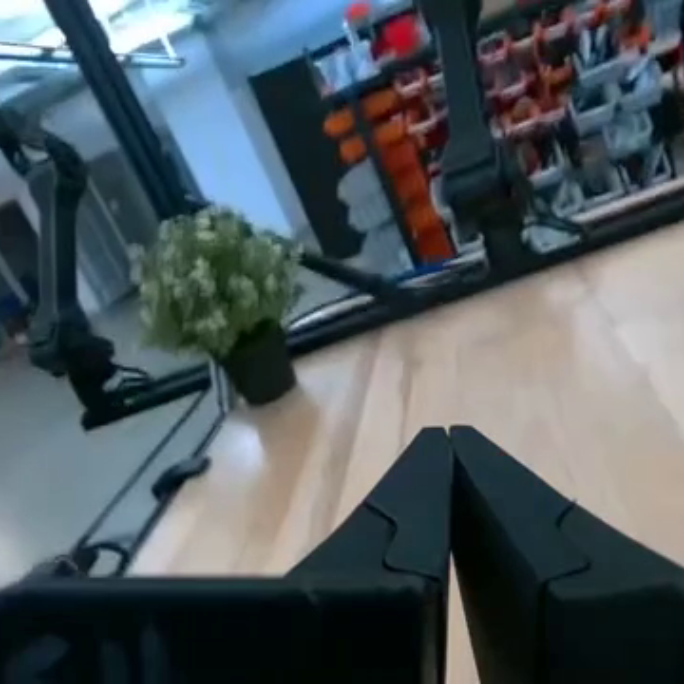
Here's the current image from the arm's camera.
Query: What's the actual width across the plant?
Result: Roughly 161 millimeters
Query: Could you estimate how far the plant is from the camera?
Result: Roughly 615 millimeters
